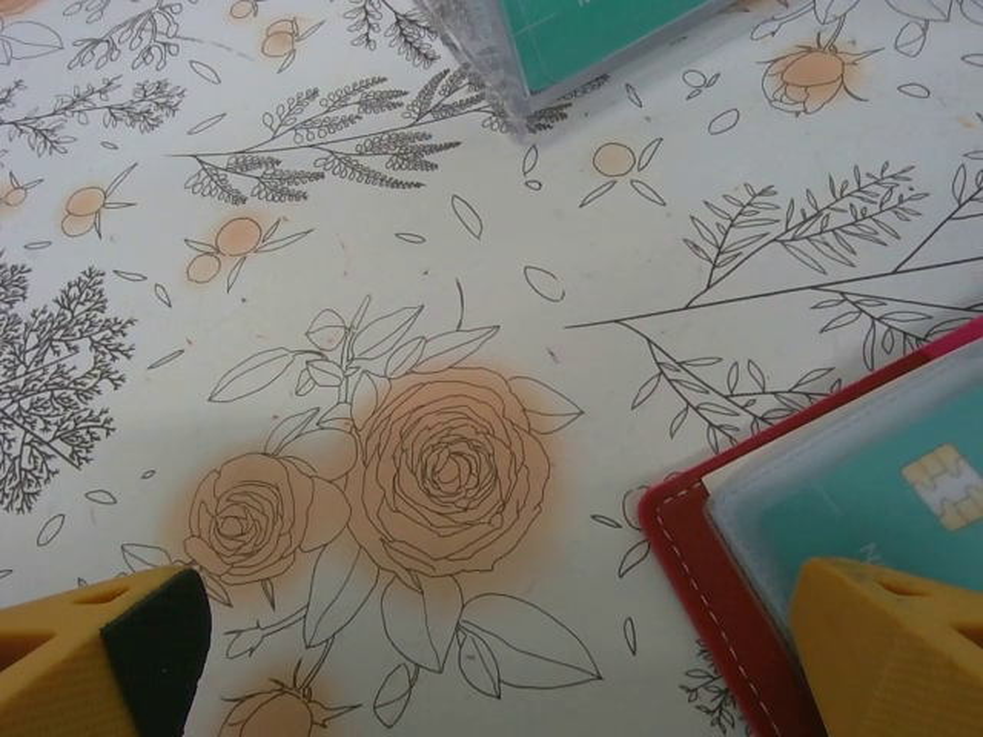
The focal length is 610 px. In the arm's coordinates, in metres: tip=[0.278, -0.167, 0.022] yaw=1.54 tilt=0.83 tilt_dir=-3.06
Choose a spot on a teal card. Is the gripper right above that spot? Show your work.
Teal card: pixel (853, 524)
Spot straight below the gripper: (510, 595)
Error right in the picture ≈ 0.056 m
Error up in the picture ≈ 0.010 m
Picture right, in the arm's axes = (cos(yaw), sin(yaw)) = (cos(1.54), sin(1.54)) = (0.031, 1.000)
Picture up, in the arm's axes = (-sin(yaw), cos(yaw)) = (-1.000, 0.031)
Move = error right · picture right + error up · picture up = 0.056 · (0.031, 1.000) + 0.010 · (-1.000, 0.031) = (-0.008, 0.056) m
Target = tip + move = (0.278, -0.167) + (-0.008, 0.056) = (0.270, -0.111) m
Distance to move = √((-0.008)² + 0.056²) = 0.057 m
Lined up (within 0.02 m)? 0.057 ≥ 0.02, so no
